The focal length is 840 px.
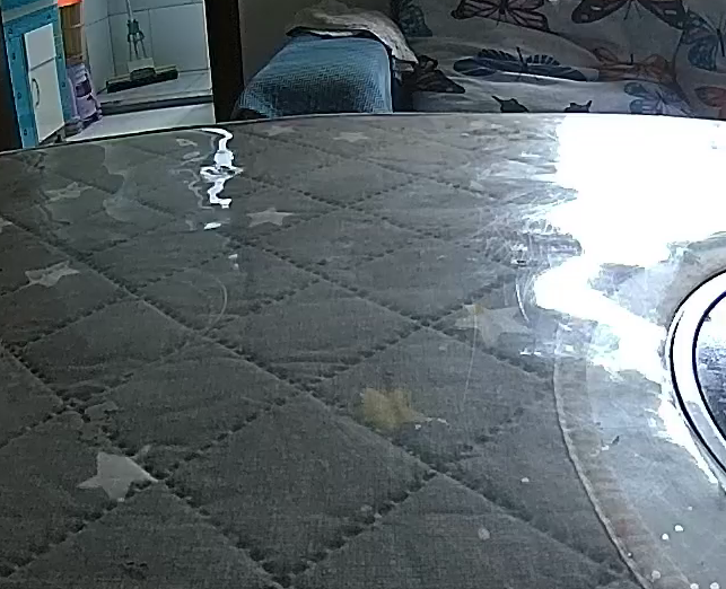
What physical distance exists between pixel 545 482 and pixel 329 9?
1796 millimetres

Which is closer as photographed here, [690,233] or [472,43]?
[690,233]

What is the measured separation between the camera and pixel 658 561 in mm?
184

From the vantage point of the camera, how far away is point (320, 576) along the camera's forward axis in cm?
18.9

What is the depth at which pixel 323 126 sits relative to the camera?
1.784 feet

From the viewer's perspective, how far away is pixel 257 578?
0.189 m

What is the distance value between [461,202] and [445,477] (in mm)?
207

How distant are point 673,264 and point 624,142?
0.180m

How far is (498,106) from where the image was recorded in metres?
1.585

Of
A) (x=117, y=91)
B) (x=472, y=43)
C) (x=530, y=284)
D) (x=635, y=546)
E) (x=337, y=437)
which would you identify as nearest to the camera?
(x=635, y=546)

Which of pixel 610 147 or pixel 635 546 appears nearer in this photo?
pixel 635 546

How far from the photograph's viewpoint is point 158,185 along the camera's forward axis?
463mm

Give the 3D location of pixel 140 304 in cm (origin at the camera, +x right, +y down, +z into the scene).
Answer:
(-8.8, 0.2, 32.6)

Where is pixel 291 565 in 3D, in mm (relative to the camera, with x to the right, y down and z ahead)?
(-18, 64, 192)

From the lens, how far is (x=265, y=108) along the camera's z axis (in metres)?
1.252

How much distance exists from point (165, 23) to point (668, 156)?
407.9cm

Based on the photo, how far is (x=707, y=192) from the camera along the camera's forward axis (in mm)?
412

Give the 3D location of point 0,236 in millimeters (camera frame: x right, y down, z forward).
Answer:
(-193, -38, 421)

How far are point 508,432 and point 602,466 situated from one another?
29mm

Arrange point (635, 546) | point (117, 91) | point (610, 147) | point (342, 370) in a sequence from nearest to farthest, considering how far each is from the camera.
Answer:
point (635, 546) → point (342, 370) → point (610, 147) → point (117, 91)

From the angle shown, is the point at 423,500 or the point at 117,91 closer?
the point at 423,500

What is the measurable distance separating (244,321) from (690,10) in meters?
1.646

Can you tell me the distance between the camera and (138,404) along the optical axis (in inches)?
10.30
